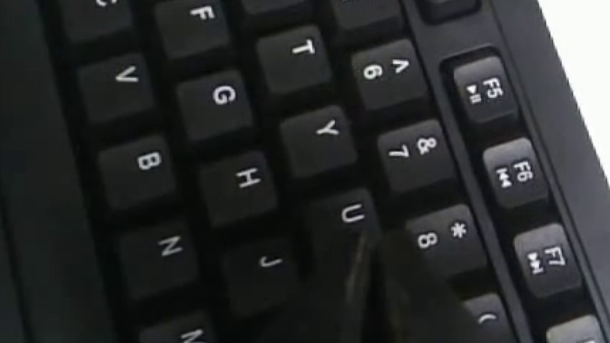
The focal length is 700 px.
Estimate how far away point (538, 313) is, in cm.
14.3
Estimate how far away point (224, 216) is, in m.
0.146
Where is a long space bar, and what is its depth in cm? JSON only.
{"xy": [71, 328], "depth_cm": 14.2}
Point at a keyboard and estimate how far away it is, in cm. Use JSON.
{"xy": [241, 40], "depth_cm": 15.6}
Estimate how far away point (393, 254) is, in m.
0.104
